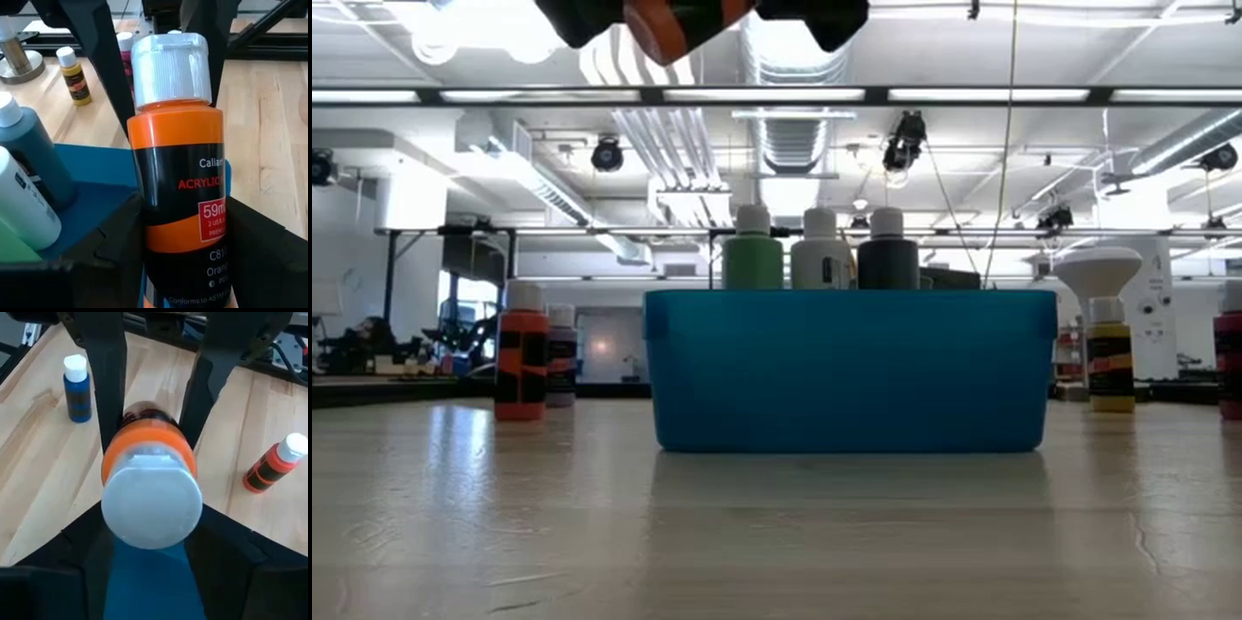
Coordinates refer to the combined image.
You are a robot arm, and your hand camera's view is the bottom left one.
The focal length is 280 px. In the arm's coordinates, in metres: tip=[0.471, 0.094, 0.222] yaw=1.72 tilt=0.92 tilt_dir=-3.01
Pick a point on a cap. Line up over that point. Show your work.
Cap: at (152, 500)
Spot straight below the gripper: (154, 510)
Offset right in the image ≈ -0.005 m
Offset up in the image ≈ -0.011 m (measured parallel to the ground, though from here the point appears above the landing spot)
Image right, in the arm's axes = (cos(yaw), sin(yaw)) = (cos(1.72), sin(1.72)) = (-0.149, 0.989)
Image up, in the arm's axes = (-sin(yaw), cos(yaw)) = (-0.989, -0.149)
Move = offset right × image right + offset up × image up = -0.005 × (-0.149, 0.989) + (-0.011) × (-0.989, -0.149) = (0.012, -0.003) m
Target = tip + move = (0.471, 0.094) + (0.012, -0.003) = (0.483, 0.091) m
Distance to move = √(0.012² + (-0.003)²) = 0.012 m
Lined up before the move (within 0.02 m)? 0.012 < 0.02, so yes
